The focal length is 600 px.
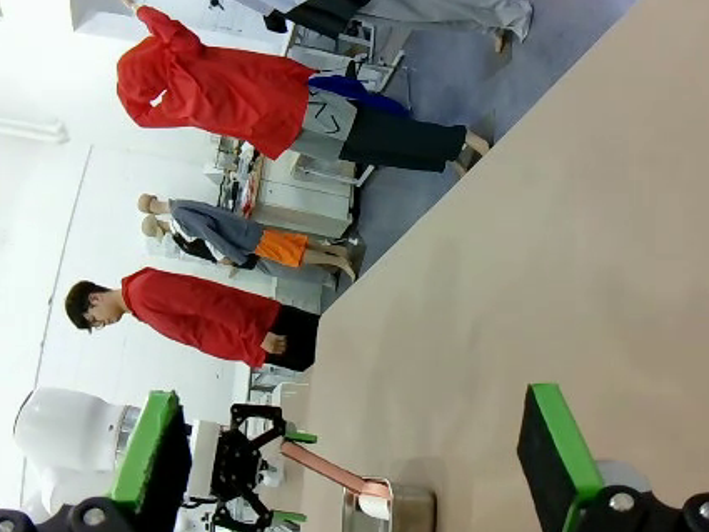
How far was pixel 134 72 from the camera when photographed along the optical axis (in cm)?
221.0

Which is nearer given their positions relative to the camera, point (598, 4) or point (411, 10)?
point (598, 4)

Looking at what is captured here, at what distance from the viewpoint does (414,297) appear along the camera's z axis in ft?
2.642

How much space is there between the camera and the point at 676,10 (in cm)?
37.5

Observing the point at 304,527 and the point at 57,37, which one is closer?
the point at 304,527

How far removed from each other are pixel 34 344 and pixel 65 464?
181.61 inches

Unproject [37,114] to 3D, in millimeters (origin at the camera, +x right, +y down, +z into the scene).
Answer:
(-2737, -1285, 4604)

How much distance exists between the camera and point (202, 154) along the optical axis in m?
5.376

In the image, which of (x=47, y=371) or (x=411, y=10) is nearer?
(x=411, y=10)

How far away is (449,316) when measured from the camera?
688 millimetres

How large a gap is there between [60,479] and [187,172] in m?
5.010

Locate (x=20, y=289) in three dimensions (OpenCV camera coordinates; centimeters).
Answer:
(-282.4, 21.6, 458.8)

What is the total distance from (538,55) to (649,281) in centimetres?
204.2

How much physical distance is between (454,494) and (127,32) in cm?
417.1

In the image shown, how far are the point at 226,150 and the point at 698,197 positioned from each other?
4.801 meters

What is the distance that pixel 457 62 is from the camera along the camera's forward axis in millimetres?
2986

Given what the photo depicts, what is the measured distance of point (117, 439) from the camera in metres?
0.598

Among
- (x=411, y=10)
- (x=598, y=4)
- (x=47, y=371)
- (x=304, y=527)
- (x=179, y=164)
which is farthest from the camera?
(x=179, y=164)

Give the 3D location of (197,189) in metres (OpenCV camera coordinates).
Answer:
(-1.426, -0.691, 5.341)

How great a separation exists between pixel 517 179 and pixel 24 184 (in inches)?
205.97

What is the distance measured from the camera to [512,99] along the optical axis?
2.347 meters

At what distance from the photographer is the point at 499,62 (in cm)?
251.1

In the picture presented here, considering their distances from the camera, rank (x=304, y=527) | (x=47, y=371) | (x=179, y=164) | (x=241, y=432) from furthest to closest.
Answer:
1. (x=179, y=164)
2. (x=47, y=371)
3. (x=304, y=527)
4. (x=241, y=432)
